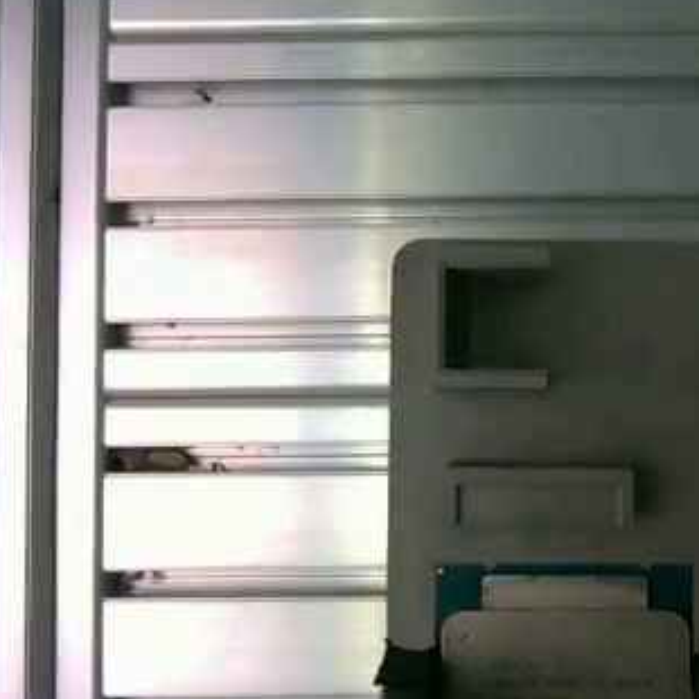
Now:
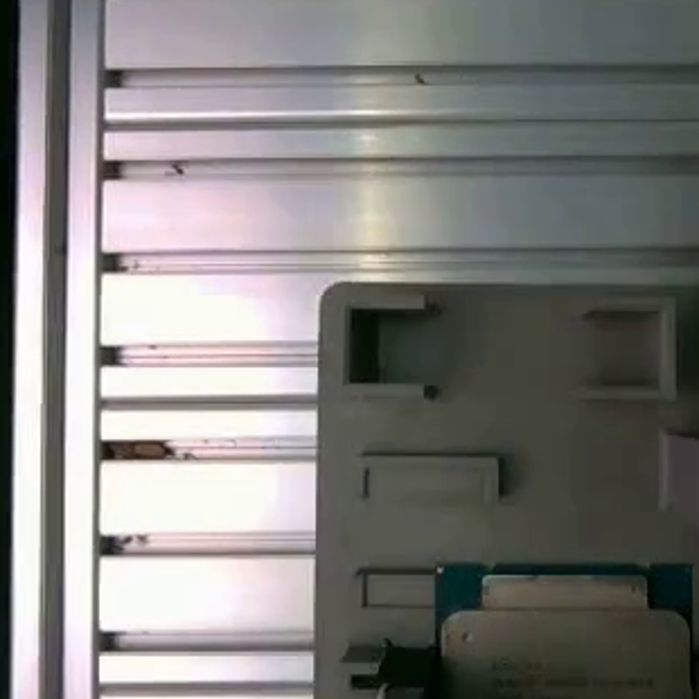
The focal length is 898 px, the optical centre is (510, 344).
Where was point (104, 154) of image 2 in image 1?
[110, 74]
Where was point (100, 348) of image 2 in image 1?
[104, 326]
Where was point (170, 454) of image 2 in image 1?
[193, 464]
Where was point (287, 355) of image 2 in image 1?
[342, 335]
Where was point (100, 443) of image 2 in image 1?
[104, 449]
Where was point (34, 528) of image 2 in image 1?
[18, 562]
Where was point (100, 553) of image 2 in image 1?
[104, 593]
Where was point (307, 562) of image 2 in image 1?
[376, 606]
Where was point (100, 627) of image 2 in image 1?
[104, 691]
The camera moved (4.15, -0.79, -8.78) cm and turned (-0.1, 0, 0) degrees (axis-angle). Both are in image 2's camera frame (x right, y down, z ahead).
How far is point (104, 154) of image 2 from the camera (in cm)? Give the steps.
In image 1: (110, 74)
Lens distortion: small
With the camera's turn undone = (110, 74) rotated by (0.1, 0, 0) degrees = (110, 72)
Parallax in y = 72 - 154 = -82 px
Pixels from centre = 72 - 344 = -272 px
Depth = (focal length * move down - pixels from centre * move ahead) / parallax = (898 * (-0.79) - (-272) * (-8.78)) / (-82) = (-709.42 - 2388.16) / (-82) = -3097.58 / (-82) = 37.8 cm
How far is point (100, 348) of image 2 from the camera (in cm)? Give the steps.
In image 1: (104, 326)
Lens distortion: small
With the camera's turn undone = (104, 326) rotated by (0.1, 0, 0) degrees = (104, 324)
Parallax in y = 324 - 348 = -24 px
Pixels from centre = 324 - 344 = -20 px
Depth = (focal length * move down - pixels from centre * move ahead) / parallax = (898 * (-0.79) - (-20) * (-8.78)) / (-24) = (-709.42 - 175.6) / (-24) = -885.02 / (-24) = 36.9 cm
